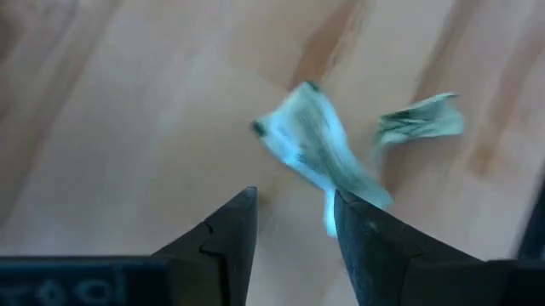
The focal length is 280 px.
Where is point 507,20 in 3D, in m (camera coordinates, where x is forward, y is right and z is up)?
(0.150, 0.129, 0.074)

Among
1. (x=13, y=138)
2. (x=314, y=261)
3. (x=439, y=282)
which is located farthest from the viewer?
(x=314, y=261)

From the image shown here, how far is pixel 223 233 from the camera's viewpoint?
70 millimetres

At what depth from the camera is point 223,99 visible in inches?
4.34

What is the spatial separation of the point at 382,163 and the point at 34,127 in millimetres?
138

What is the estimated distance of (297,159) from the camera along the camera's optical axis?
0.110 metres

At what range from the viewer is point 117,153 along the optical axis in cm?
10.0

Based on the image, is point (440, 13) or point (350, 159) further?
point (440, 13)

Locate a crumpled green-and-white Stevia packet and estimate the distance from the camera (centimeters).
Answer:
(315, 152), 11.1 centimeters

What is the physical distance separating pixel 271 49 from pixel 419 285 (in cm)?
9.8

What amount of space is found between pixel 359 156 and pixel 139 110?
94mm

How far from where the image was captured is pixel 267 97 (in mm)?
115

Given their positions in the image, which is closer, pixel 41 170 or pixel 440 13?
pixel 41 170

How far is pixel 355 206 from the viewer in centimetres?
9.1

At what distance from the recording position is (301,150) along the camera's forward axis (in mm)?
110

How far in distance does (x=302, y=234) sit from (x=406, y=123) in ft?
0.224

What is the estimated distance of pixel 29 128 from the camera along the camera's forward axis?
0.307ft

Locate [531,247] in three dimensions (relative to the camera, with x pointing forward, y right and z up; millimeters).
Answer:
(153, 144, -52)
